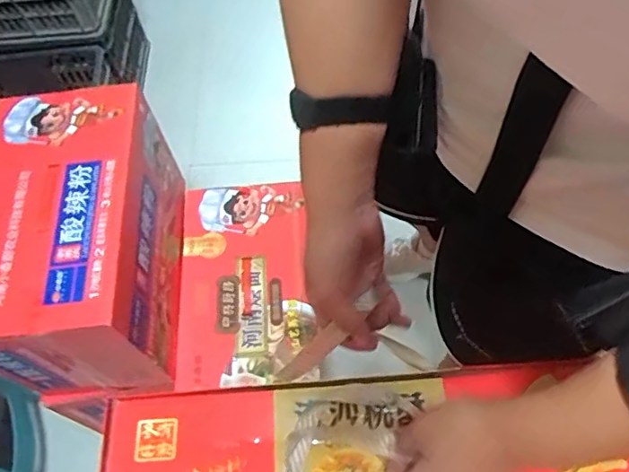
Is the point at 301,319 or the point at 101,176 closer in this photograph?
the point at 101,176

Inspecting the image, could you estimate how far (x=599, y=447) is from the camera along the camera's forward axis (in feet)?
1.06

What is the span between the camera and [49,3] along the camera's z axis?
1247mm

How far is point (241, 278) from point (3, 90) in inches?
35.37

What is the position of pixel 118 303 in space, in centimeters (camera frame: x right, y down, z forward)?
(-24.5, 8.5, 70.0)

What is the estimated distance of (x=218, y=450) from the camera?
0.52 metres

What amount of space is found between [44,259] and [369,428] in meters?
0.49

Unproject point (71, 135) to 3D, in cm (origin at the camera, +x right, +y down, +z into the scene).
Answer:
(-36.0, -14.9, 82.8)

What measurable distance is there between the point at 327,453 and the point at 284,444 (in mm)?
41

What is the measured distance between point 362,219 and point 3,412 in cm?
108.7

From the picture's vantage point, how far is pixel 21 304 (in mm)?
708

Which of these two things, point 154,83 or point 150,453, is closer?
point 150,453

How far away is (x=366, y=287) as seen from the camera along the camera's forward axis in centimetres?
49.2

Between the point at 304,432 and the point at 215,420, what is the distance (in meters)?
0.09

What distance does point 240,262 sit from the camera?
3.281 feet

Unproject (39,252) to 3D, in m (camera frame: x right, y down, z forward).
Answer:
(-0.367, 0.022, 0.746)

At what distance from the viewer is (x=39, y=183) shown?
30.87 inches

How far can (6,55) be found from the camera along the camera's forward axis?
135.8 cm

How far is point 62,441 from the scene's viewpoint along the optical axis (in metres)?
1.15

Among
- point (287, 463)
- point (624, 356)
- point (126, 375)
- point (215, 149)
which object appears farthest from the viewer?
point (215, 149)

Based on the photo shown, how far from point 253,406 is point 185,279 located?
0.49 meters

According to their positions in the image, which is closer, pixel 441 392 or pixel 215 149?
pixel 441 392

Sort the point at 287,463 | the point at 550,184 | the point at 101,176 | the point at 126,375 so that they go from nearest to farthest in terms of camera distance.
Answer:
the point at 550,184 → the point at 287,463 → the point at 101,176 → the point at 126,375
